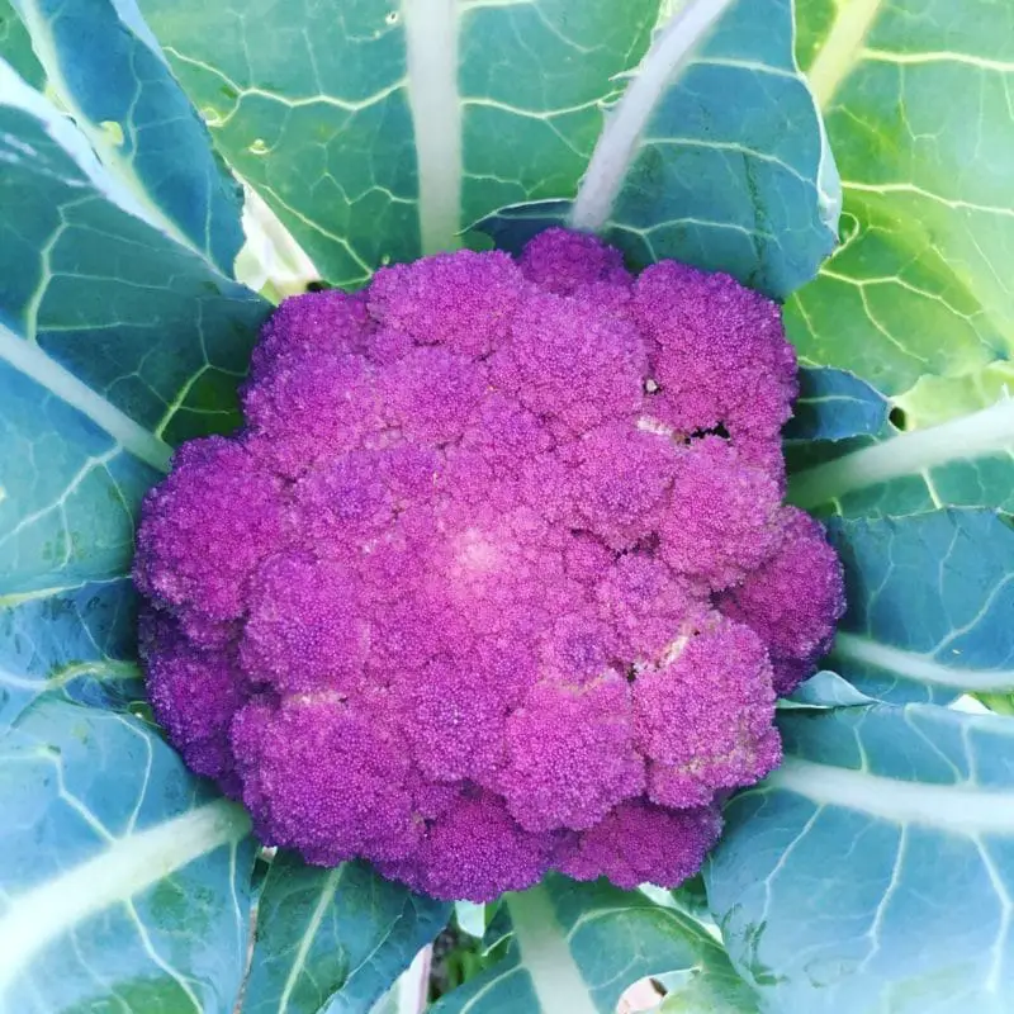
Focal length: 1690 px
Confirm or deny: the cauliflower at x=494, y=569 is wider than 0.1 meters. True or false?
Answer: true
distance camera the cauliflower at x=494, y=569
(in m)
Answer: 0.420
